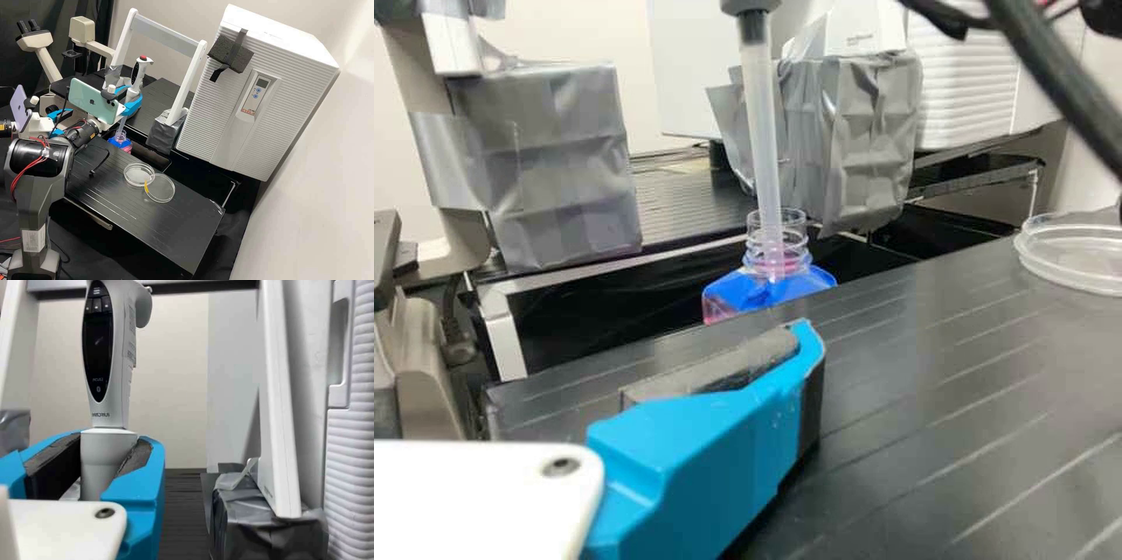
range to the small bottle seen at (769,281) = 0.28 metres.
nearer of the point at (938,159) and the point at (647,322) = The point at (938,159).
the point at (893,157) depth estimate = 0.40 metres.
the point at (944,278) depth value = 0.28 metres.
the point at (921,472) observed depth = 0.15 metres.
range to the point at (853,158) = 0.38 metres.
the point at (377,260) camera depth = 0.28 metres.
